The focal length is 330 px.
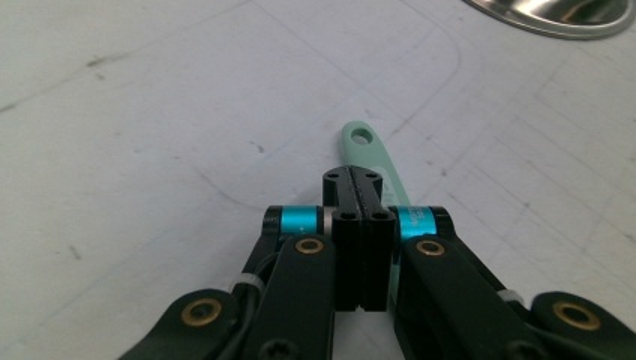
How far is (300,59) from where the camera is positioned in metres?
0.149

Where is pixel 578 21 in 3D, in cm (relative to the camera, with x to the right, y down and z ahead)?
(14.7, -8.9, 18.2)

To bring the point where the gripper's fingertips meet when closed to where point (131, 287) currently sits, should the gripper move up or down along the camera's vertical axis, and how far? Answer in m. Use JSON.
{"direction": "down", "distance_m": 0.024}

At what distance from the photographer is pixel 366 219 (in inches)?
2.87

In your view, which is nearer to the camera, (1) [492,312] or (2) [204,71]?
(1) [492,312]

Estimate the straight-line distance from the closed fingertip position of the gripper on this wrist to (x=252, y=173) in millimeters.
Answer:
35

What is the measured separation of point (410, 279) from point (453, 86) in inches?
4.64

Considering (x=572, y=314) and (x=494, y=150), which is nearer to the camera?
(x=572, y=314)

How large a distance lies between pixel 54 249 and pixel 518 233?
0.154 metres

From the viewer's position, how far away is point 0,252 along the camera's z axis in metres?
0.095

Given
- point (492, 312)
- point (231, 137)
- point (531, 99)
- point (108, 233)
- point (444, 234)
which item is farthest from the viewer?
point (531, 99)

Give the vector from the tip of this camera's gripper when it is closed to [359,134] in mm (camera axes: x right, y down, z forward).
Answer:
(7, -26, 18)

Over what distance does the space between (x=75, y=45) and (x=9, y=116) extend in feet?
0.131

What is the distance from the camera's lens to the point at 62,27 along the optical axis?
0.459ft

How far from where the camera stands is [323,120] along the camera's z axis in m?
0.133

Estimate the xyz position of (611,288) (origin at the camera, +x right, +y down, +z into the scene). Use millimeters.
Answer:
(102, 38, 113)

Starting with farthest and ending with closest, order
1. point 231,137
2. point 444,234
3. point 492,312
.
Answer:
point 231,137 > point 444,234 > point 492,312

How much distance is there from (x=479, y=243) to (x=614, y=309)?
0.048m

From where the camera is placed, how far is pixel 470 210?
12.1 cm

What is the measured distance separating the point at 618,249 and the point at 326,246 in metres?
0.124

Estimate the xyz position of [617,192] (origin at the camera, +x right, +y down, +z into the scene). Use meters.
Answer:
(0.123, 0.005, 0.133)

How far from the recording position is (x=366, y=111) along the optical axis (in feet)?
0.453

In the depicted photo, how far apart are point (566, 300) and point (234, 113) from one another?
11.6cm

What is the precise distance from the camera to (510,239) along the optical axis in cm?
11.7

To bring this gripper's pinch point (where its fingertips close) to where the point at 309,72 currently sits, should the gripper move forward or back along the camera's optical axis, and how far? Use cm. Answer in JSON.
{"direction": "forward", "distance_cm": 3.2}

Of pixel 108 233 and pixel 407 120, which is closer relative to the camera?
pixel 108 233

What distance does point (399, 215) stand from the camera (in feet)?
0.256
